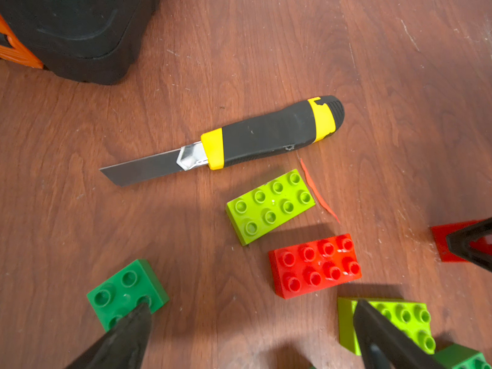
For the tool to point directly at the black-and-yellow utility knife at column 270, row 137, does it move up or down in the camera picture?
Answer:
Camera frame says up.
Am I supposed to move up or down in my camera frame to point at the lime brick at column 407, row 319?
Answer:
In the picture, down.
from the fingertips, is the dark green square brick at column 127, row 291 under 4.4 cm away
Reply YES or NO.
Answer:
NO
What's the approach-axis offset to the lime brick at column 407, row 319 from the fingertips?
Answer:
3.1 cm forward.
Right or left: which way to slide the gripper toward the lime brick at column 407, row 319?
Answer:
The answer is right.
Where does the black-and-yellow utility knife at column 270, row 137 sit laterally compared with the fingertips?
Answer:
Something like 1.3 cm right.
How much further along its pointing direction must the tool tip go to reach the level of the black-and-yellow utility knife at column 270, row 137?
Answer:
Looks like 11.3 cm.
